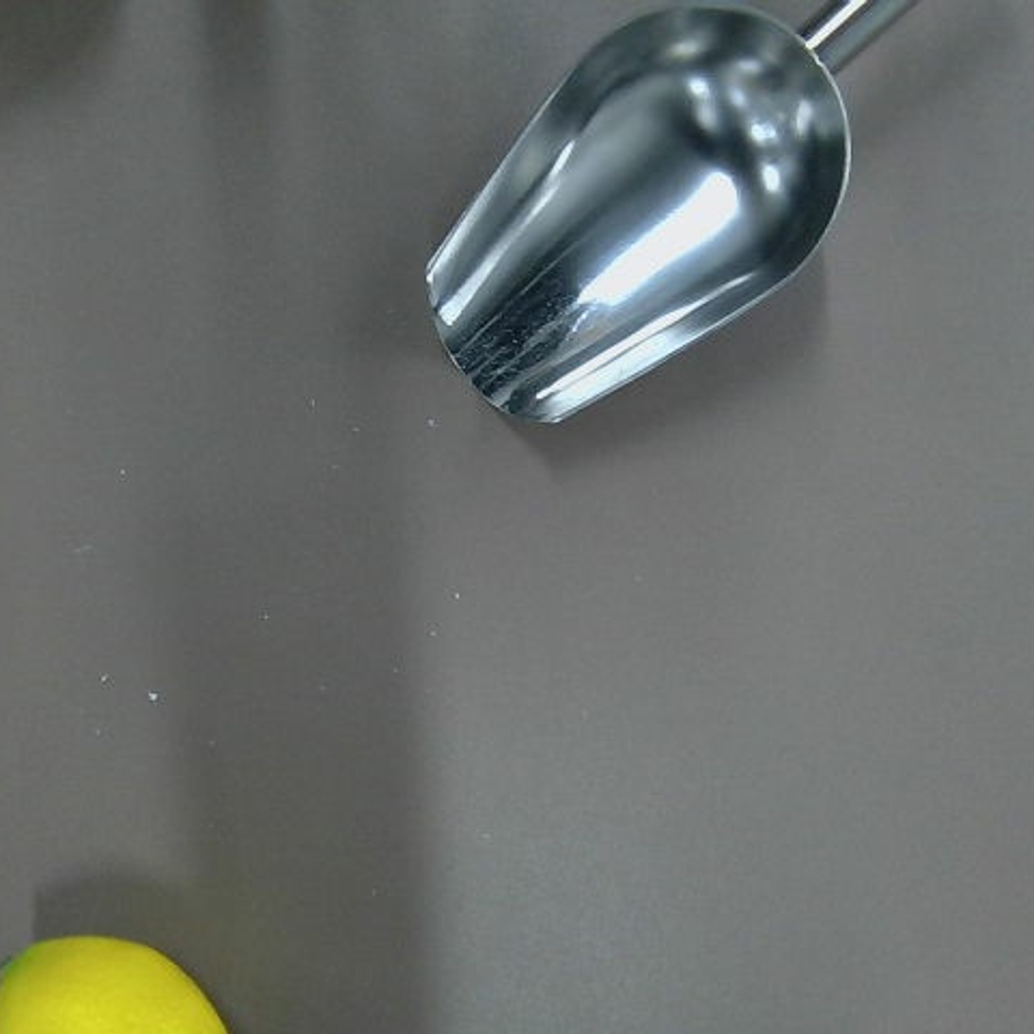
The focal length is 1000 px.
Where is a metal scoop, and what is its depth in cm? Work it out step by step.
Position in the image: (647, 210)
Endpoints: (564, 82), (788, 277)
Span in the image = √((788 - 564)² + (277 - 82)²) = 297 px
Physical span ≈ 9.5 cm
Distance from the camera = focal length × physical span / span in the image = 1000 × 9.5 / 297 = 32.0 cm
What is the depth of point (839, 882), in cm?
34.9
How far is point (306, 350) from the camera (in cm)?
36.0
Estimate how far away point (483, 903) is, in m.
0.357
